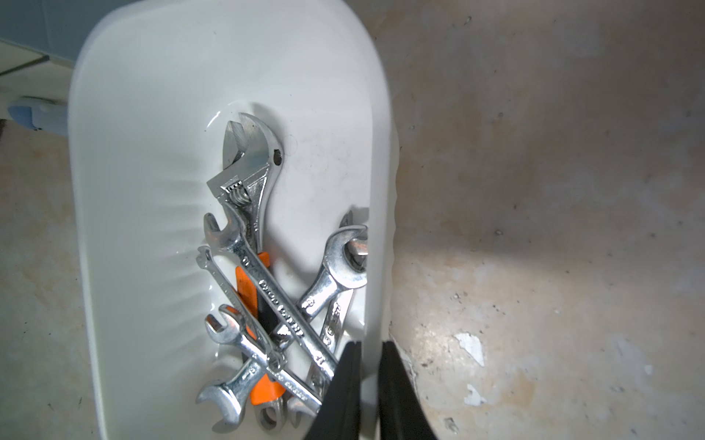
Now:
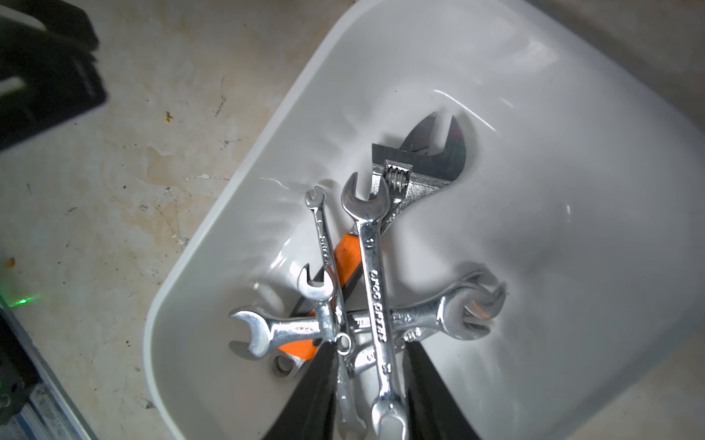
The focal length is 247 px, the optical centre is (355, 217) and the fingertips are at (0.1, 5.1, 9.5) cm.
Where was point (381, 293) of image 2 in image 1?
[279, 295]
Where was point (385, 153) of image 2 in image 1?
[216, 182]
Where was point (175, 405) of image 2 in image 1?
out of view
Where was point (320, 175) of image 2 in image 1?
[196, 236]
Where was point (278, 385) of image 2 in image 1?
[274, 437]
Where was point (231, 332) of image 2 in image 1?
[209, 416]
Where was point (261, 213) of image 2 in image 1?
[160, 300]
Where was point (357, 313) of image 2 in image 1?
[276, 327]
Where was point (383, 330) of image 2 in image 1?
[297, 326]
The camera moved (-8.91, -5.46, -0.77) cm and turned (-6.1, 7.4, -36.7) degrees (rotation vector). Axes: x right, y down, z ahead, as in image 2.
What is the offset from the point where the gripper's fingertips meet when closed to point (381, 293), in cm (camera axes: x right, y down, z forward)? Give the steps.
Same point in image 1: (279, 295)
Lens distortion: small
With the camera's turn undone = (279, 295) rotated by (6.1, -7.4, 36.7) degrees = (221, 199)
Shift in x = 221 - 381 = -160 px
Pixels from centre = 221 - 355 = -134 px
Depth = (focal length × move right - pixels from centre × move ahead) / shift = (247 × (-8.91) - (-134) × (-0.77)) / (-160) = (-2200.77 - 103.18) / (-160) = -2303.95 / (-160) = 14.4 cm
Right of the camera ≈ 1.5 cm
Down from the camera ≈ 4.1 cm
From the fingertips = (right, down, depth) - fingertips = (1.5, 4.1, 14.4) - (0.1, 5.1, 9.5) = (1.4, -1.0, 4.9) cm
Between the fingers? no
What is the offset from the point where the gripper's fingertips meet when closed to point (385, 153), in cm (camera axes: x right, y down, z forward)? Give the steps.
Same point in image 1: (216, 182)
Lens distortion: small
With the camera's turn undone = (216, 182) rotated by (6.1, -7.4, 36.7) degrees = (231, 56)
Shift in x = 231 - 385 = -154 px
Pixels from centre = 231 - 355 = -124 px
Depth = (focal length × move right - pixels from centre × move ahead) / shift = (247 × (-8.91) - (-124) × (-0.77)) / (-154) = (-2200.77 - 95.48) / (-154) = -2296.25 / (-154) = 14.9 cm
Right of the camera ≈ 1.8 cm
Down from the camera ≈ -3.6 cm
From the fingertips = (right, down, depth) - fingertips = (1.8, -3.6, 14.9) - (0.1, 5.1, 9.5) = (1.7, -8.7, 5.4) cm
Between the fingers? no
